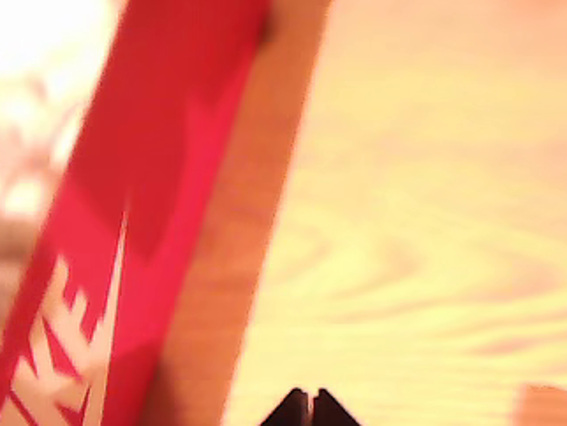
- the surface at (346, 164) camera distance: 26.0 cm
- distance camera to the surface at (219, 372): 23.8 cm
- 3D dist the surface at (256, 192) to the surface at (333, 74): 5.1 cm
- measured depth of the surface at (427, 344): 22.6 cm
